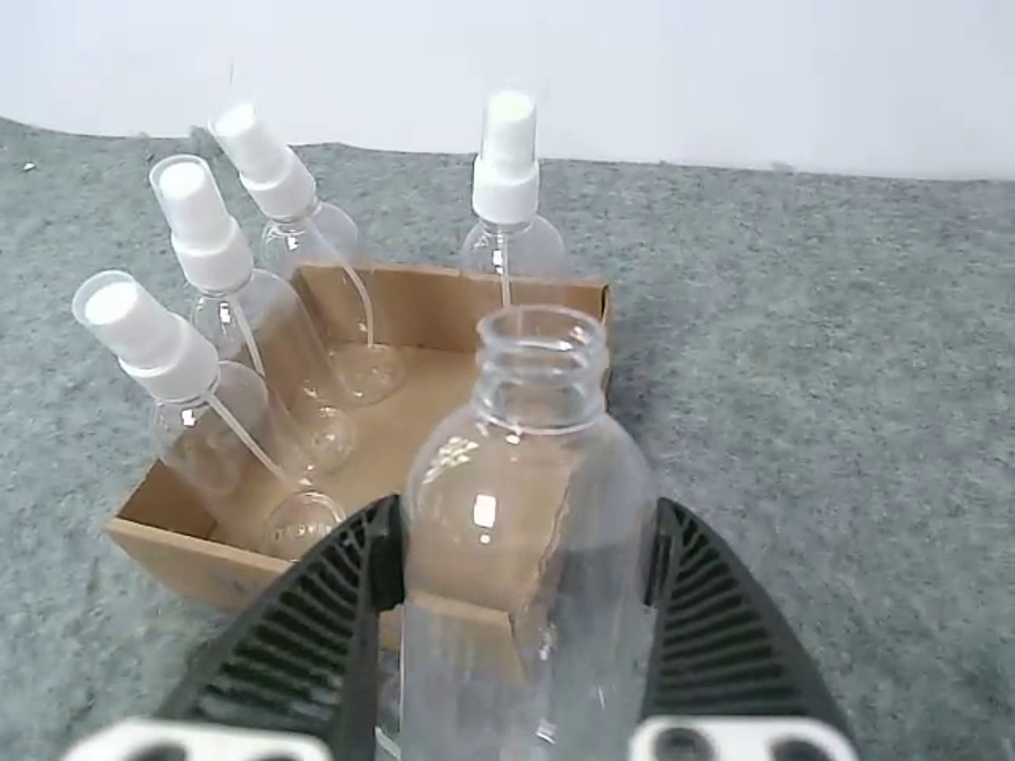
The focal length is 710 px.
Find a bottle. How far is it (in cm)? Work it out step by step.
Pixel: (530, 508)
Edges: (408, 532), (652, 535)
Size in the image = √((652 − 408)² + (535 − 532)²) = 244 px
Physical size ≈ 4.3 cm
Distance = focal length × physical size ÷ size in the image = 710 × 4.3 ÷ 244 = 12.5 cm
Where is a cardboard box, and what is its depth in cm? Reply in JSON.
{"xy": [164, 527], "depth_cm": 27.7}
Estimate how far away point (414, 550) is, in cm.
12.0
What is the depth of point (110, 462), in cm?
34.5
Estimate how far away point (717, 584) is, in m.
0.104
